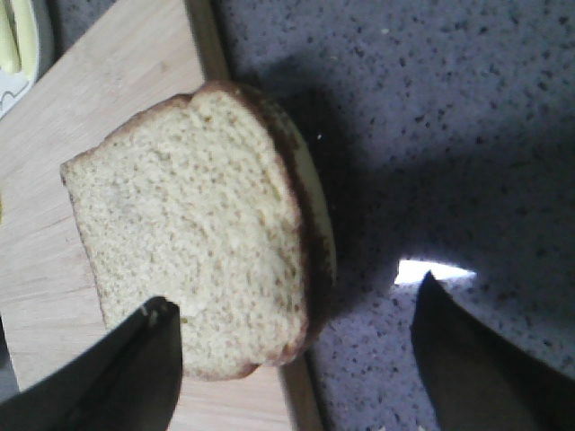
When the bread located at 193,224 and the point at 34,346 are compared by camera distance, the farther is the point at 34,346.
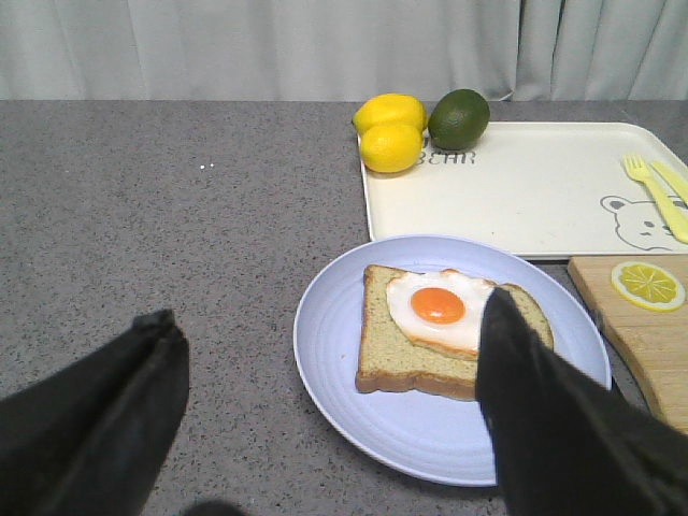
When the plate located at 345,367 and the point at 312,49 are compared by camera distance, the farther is the point at 312,49.
